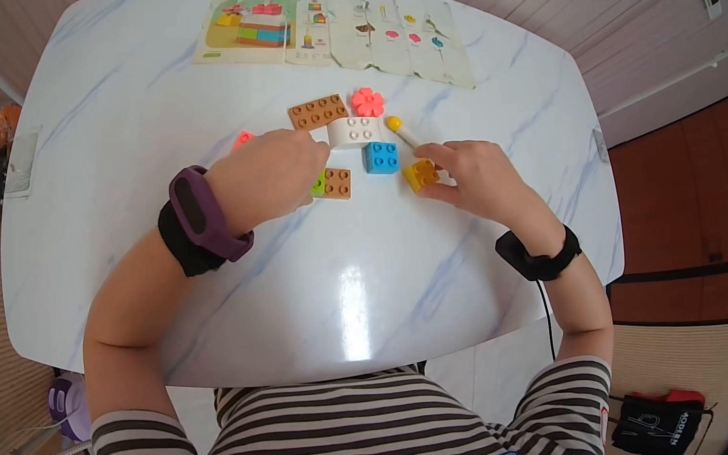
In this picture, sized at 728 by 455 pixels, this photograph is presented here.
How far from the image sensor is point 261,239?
0.962 ft

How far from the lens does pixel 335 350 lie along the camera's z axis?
0.996 ft

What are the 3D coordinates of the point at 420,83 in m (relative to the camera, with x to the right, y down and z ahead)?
(0.082, -0.199, 0.376)

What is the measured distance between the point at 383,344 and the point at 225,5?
0.497 meters

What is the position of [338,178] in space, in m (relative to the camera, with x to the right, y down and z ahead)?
(-0.027, -0.052, 0.313)

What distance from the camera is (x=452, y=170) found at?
0.889ft

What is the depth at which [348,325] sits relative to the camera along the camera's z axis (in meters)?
0.310

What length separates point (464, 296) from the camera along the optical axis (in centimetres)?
35.9

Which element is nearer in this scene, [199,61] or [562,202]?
[199,61]

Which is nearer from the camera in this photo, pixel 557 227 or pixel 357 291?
pixel 557 227

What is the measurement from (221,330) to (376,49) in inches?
15.89

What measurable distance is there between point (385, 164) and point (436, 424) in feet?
0.891

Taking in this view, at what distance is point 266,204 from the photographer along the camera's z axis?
0.640ft

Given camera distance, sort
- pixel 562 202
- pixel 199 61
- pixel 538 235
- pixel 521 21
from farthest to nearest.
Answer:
pixel 521 21
pixel 562 202
pixel 199 61
pixel 538 235

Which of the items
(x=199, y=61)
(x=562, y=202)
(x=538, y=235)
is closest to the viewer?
(x=538, y=235)

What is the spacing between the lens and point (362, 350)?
1.028ft

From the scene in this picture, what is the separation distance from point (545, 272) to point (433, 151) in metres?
0.178

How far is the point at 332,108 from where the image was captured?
0.321 metres

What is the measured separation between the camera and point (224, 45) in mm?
296

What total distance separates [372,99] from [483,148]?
14.6 cm

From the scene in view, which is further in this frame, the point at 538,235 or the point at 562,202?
the point at 562,202

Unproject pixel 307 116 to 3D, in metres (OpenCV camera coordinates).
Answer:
(-0.062, -0.124, 0.311)

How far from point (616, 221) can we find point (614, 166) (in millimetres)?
1071
